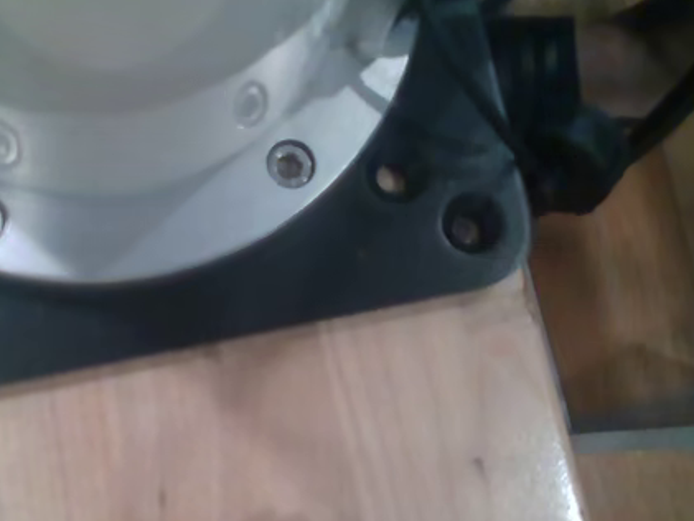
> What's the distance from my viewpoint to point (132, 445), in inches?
7.1 inches.
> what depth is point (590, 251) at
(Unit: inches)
39.9 inches.
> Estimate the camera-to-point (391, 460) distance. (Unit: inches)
7.4 inches.
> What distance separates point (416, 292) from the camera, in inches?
7.5 inches.
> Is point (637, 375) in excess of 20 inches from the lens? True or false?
True.
